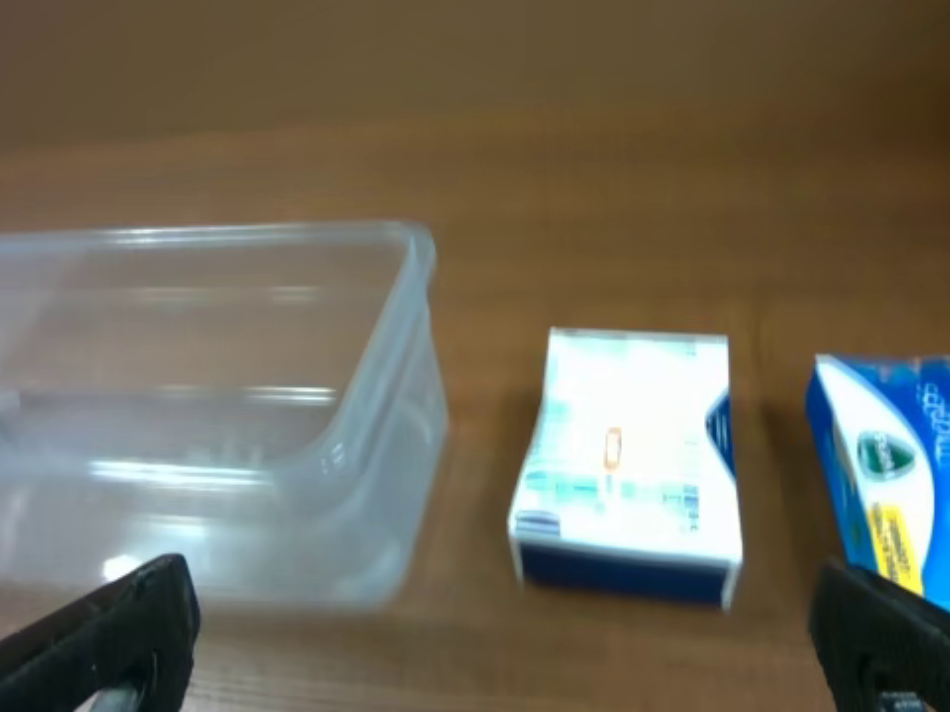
How far are the tips of the gripper jaws from the container at <167, 384>? In centimeters, please.

32.0

